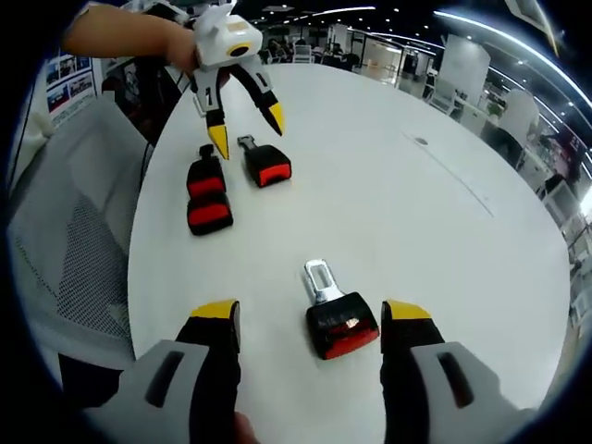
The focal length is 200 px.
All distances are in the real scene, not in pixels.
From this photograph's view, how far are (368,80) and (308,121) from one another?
83.8cm

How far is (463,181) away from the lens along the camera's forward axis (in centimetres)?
34.6

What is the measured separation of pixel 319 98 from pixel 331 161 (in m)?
0.410

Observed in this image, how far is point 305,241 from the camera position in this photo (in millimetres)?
215

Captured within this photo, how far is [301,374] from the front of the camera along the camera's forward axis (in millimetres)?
127

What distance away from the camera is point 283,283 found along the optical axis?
0.182 m

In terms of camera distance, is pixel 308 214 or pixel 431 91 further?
pixel 431 91

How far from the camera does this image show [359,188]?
0.925 feet

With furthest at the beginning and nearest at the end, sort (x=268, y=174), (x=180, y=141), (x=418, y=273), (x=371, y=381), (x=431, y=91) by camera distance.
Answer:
(x=431, y=91) → (x=180, y=141) → (x=268, y=174) → (x=418, y=273) → (x=371, y=381)

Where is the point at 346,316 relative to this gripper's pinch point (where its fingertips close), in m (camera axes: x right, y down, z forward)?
(0.030, 0.012, 0.010)

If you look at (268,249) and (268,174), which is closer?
(268,249)

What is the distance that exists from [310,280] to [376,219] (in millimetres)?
124

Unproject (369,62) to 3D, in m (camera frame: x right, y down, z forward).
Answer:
(1.581, -3.704, 3.283)

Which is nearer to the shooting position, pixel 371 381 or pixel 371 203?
pixel 371 381

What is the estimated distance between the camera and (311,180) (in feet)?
0.934

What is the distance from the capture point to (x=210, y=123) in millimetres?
213

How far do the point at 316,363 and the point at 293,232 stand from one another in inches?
5.51

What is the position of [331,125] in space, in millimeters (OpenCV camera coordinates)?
(73, -234, 438)

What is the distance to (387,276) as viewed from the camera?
191mm

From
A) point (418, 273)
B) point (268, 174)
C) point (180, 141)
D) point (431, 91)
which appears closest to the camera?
point (418, 273)

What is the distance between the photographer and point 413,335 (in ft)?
0.219

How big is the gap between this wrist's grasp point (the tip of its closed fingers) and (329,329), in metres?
0.026

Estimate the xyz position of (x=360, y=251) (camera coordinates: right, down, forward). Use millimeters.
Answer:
(65, 33, 211)

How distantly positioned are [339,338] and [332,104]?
63.8 cm

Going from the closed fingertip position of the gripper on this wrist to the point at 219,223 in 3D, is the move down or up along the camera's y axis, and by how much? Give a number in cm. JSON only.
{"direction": "up", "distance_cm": 5.9}

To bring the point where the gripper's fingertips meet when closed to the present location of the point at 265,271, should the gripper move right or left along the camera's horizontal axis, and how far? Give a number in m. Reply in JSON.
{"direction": "left", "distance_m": 0.040}

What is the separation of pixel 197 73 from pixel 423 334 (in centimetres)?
32.5
